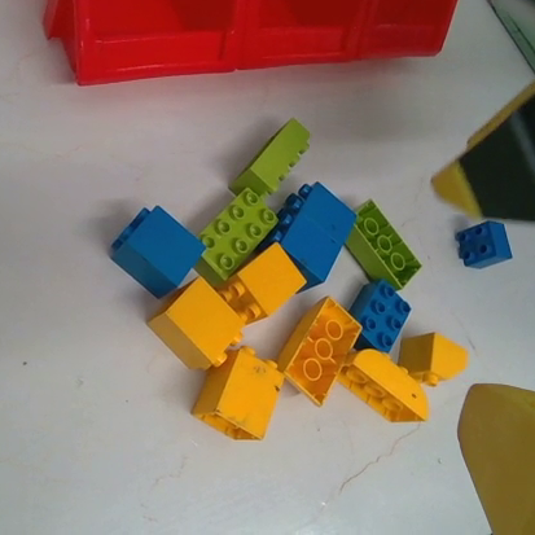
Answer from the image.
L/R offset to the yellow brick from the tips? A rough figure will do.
0.02m right.
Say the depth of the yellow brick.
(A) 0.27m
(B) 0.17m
(A) 0.27m
